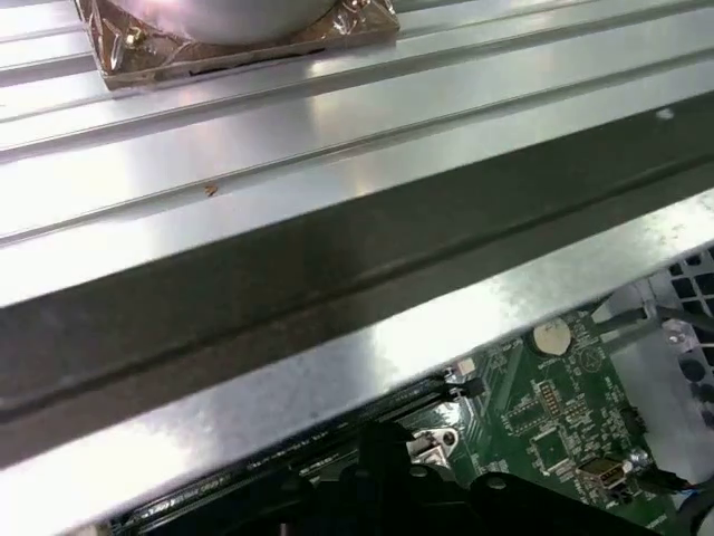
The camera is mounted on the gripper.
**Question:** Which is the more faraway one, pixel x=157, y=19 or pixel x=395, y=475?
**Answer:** pixel x=157, y=19

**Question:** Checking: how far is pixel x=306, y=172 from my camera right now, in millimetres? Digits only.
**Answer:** 224

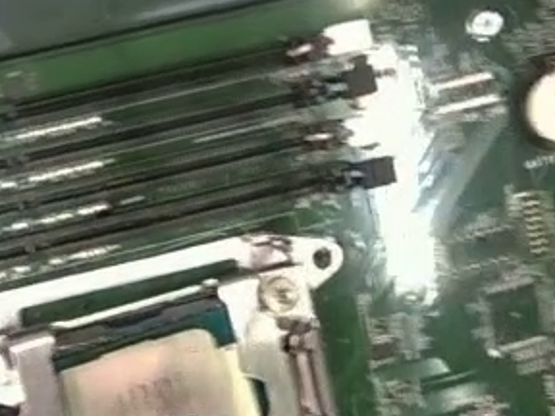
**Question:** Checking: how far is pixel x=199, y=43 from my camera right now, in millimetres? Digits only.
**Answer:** 178

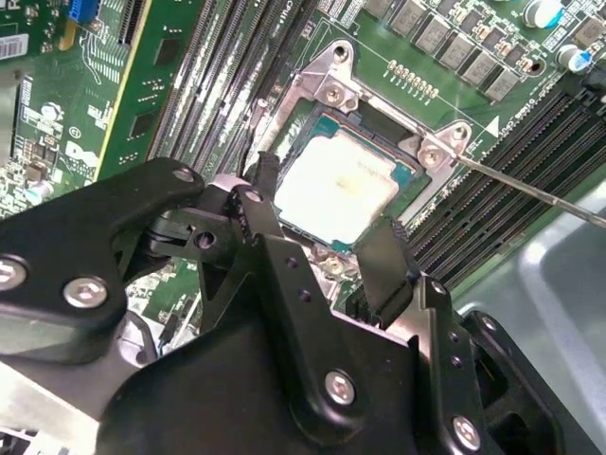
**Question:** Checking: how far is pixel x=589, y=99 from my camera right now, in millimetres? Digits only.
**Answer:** 123

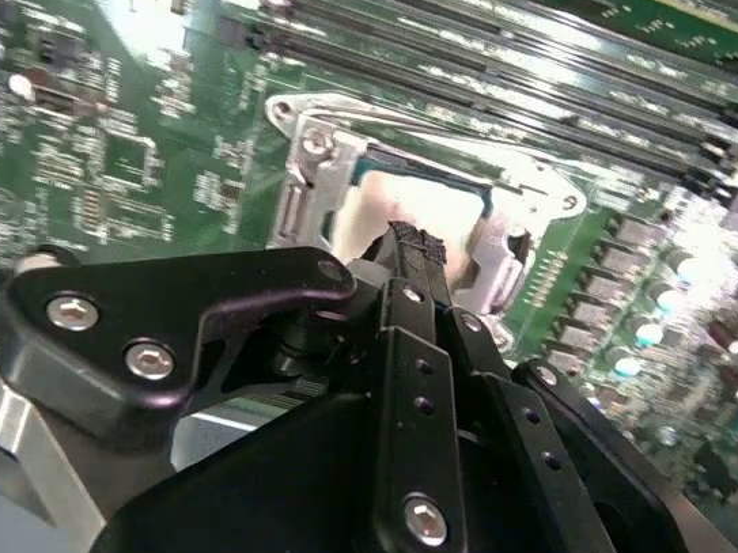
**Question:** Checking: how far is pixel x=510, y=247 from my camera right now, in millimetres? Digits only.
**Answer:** 176

